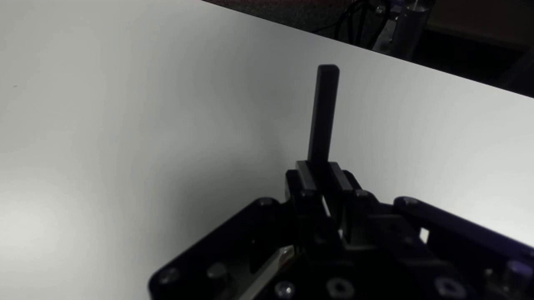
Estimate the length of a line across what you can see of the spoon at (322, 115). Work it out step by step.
Actual size ≈ 1.1 cm
Edge pixels: (312, 114), (333, 116)
Size in pixels = √((333 - 312)² + (116 - 114)²) = 21 px
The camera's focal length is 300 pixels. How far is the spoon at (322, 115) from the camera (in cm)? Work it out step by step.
Distance from the camera = focal length × actual size / size in pixels = 300 × 1.1 / 21 = 15.7 cm
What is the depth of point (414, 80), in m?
0.303
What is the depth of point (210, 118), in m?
0.347
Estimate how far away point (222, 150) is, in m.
0.332
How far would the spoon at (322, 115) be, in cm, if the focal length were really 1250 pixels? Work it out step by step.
Distance from the camera = focal length × actual size / size in pixels = 1250 × 1.1 / 21 = 65.5 cm
